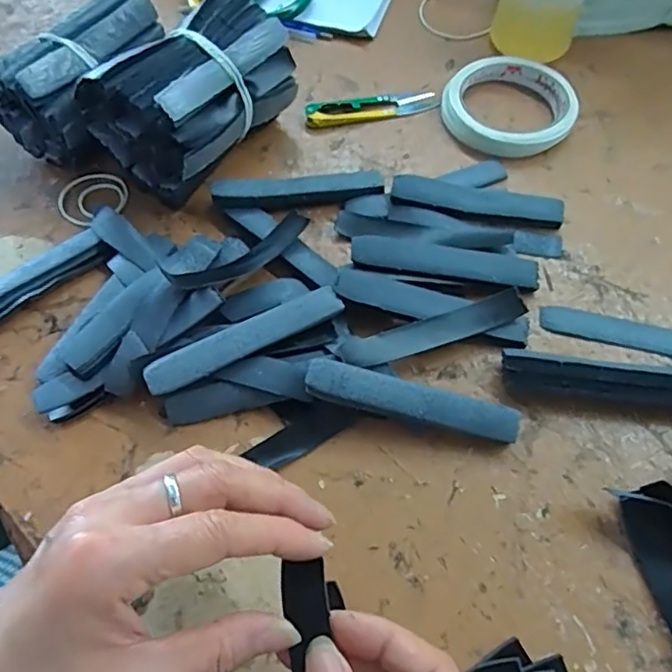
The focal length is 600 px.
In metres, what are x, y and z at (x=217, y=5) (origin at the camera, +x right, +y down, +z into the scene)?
(-0.078, -0.219, 0.397)

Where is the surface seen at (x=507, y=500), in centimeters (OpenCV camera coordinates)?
(9.0, 8.7, 31.7)

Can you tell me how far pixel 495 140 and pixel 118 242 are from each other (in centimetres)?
27.0

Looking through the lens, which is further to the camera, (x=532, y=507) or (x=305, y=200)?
(x=305, y=200)

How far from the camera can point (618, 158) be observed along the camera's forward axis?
438 mm

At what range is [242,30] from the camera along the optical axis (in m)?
0.398

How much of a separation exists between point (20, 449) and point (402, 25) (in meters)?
0.443

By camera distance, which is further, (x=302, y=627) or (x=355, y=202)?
(x=355, y=202)

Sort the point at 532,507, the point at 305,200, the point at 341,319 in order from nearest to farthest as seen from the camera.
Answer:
the point at 532,507, the point at 341,319, the point at 305,200

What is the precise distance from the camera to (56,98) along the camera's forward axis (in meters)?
0.389

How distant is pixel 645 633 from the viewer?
28.6 cm

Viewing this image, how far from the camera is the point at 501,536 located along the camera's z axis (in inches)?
12.18

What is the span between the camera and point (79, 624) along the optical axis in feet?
0.644

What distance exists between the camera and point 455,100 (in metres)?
0.455

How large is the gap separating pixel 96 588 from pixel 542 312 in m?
0.289

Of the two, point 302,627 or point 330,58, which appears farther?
point 330,58

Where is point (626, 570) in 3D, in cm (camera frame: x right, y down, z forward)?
(14.6, 11.7, 30.1)

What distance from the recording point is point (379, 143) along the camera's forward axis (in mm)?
446

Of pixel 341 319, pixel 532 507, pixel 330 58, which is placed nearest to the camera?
pixel 532 507

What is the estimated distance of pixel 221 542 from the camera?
216mm

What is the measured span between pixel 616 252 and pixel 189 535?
32.6 centimetres

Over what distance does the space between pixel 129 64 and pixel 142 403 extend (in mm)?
210

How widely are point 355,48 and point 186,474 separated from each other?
400 millimetres
